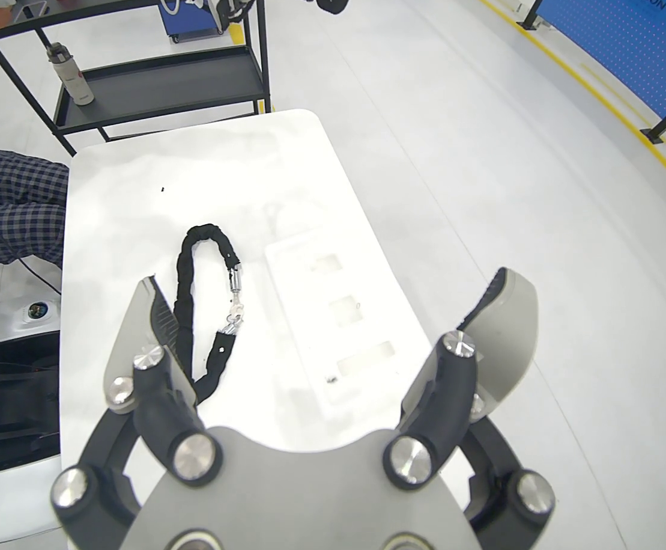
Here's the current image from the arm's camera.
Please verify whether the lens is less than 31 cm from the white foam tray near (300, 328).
No

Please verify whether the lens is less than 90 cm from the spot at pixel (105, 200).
Yes

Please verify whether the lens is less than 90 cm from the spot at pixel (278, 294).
Yes

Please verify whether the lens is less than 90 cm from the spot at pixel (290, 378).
Yes

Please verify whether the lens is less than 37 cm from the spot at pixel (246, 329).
No

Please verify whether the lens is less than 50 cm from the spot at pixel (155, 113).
No

